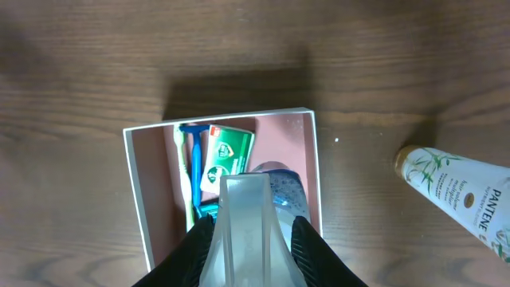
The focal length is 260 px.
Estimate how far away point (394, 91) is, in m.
0.32
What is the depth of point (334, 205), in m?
0.35
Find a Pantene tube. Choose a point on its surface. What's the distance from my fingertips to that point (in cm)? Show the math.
Where the fingertips would meet: at (252, 237), depth ≈ 9.5 cm
Pantene tube: at (457, 191), depth ≈ 21.7 cm
Forward = object depth − fingertip depth = 21.7 − 9.5 = 12.2 cm
Right of the fingertips ≈ 17.4 cm
Down from the fingertips ≈ 0.7 cm
Straight-line distance = √(forward² + right² + down²) = √(12.2² + 17.4² + 0.7²) = 21.3 cm
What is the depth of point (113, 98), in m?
0.35
